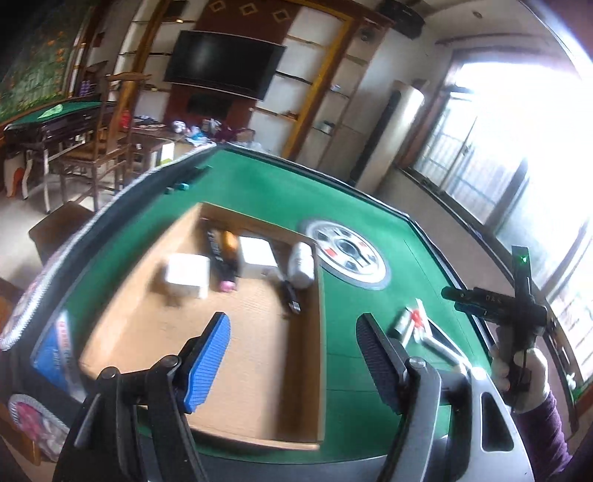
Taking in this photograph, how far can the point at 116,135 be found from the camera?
3.007 ft

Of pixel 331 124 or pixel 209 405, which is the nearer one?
pixel 209 405

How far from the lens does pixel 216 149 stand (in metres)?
0.610

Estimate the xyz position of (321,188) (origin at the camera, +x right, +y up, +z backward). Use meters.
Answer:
(0.086, 0.205, -0.668)

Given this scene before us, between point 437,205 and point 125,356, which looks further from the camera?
point 437,205

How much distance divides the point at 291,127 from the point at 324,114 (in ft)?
1.304

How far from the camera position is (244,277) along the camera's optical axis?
26.0cm

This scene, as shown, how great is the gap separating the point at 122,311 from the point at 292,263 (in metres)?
0.210

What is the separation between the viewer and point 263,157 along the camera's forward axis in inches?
27.50

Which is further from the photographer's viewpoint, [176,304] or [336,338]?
[336,338]

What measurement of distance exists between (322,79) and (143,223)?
2.417 metres

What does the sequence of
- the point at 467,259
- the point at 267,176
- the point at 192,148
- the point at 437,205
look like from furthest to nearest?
the point at 192,148
the point at 437,205
the point at 467,259
the point at 267,176

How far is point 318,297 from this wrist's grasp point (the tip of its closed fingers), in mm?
125

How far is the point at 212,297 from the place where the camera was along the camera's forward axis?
0.224 m

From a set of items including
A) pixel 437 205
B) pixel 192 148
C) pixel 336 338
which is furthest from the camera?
pixel 192 148

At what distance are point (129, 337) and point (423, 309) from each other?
43.4cm

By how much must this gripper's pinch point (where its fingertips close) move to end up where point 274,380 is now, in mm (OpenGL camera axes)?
(-17, -76, -49)

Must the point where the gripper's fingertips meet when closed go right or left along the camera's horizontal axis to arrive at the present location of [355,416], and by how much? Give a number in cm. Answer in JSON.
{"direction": "right", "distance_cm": 6.1}

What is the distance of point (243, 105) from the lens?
2.021 m

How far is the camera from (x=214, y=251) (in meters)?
0.273

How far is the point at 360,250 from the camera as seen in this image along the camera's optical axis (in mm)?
441

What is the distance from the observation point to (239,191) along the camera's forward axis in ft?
1.465

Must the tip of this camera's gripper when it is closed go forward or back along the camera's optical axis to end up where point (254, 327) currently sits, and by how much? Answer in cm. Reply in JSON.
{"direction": "forward", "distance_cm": 8.6}

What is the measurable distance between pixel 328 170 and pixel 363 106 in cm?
83.5

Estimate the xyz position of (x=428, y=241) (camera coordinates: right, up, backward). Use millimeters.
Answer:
(491, 53, -719)

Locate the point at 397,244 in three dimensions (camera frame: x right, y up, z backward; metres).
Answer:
(0.278, 0.030, -0.563)

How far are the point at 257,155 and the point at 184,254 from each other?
1.884 ft
